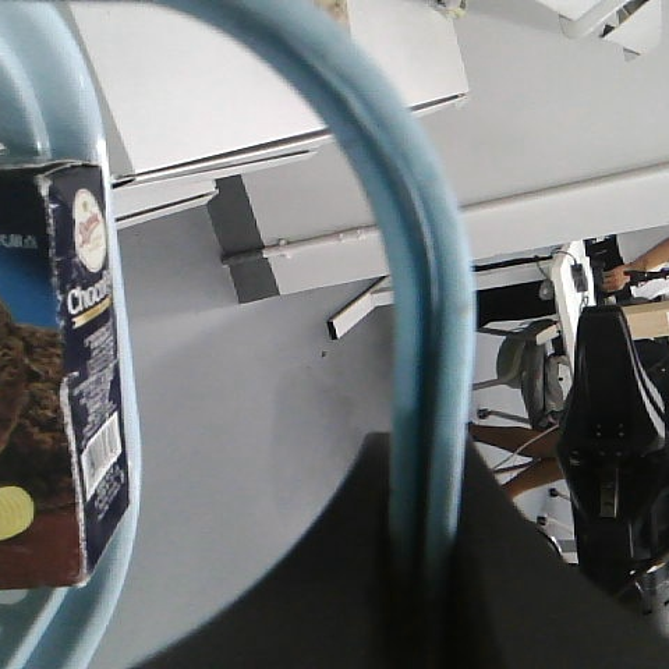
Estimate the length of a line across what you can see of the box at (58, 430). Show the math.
True span ≈ 13.1 cm
Opposite edges: (58, 163), (58, 584)
Span in the image = 584 − 163 = 421 px
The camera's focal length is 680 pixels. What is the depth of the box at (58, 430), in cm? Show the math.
Distance = focal length × true span / span in the image = 680 × 13.1 / 421 = 21.2 cm
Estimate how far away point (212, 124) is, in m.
0.520
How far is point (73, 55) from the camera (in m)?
0.208
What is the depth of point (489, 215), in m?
1.414
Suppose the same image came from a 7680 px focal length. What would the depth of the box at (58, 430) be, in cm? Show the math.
Distance = focal length × true span / span in the image = 7680 × 13.1 / 421 = 239.0 cm
